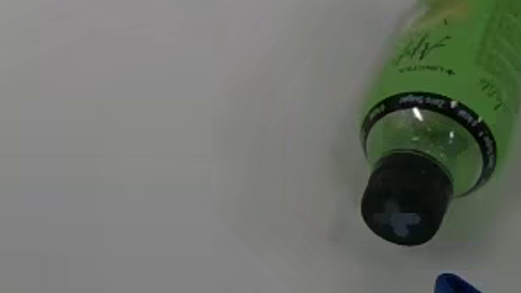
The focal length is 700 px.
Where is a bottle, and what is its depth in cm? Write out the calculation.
Location: (450, 93)
Edges: (384, 68), (517, 112)
Size in pixels = sqrt((517 - 384)^2 + (112 - 68)^2) = 140 px
Actual size ≈ 5.7 cm
Distance from the camera = focal length * actual size / size in pixels = 700 * 5.7 / 140 = 28.5 cm
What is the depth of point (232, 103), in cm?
36.3
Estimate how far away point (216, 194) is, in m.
0.312
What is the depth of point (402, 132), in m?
0.282
